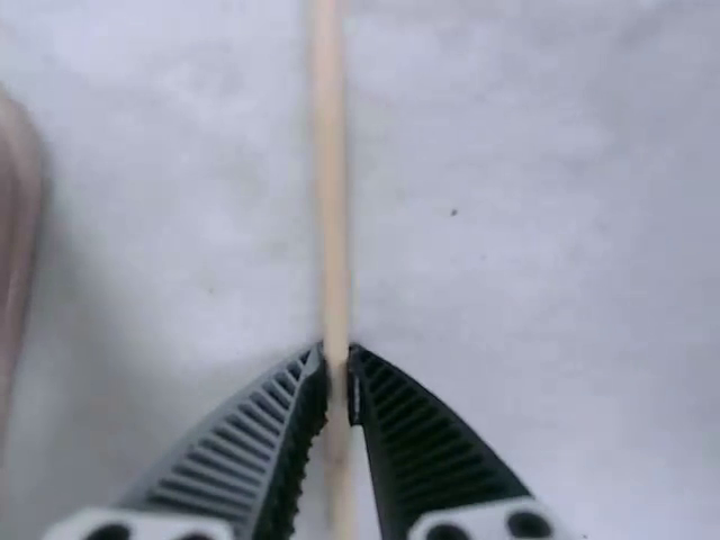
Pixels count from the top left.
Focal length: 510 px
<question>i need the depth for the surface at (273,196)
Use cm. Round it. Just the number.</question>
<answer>11</answer>
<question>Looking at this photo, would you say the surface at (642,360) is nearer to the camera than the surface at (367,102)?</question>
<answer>no</answer>
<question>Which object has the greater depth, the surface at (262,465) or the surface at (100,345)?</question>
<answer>surface at (100,345)</answer>
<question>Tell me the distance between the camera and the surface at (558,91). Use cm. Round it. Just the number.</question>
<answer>10</answer>
